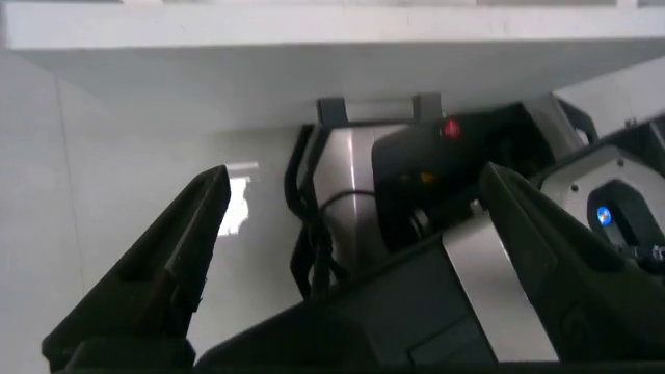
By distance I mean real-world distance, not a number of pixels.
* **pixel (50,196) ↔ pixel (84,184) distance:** 7.1 centimeters
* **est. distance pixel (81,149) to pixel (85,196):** 10.0 centimeters
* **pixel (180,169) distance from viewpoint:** 70.5 centimeters
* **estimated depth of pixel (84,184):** 65.7 centimeters
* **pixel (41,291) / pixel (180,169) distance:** 36.4 centimeters
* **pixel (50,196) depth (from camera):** 65.5 centimeters
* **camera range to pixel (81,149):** 67.0 centimeters
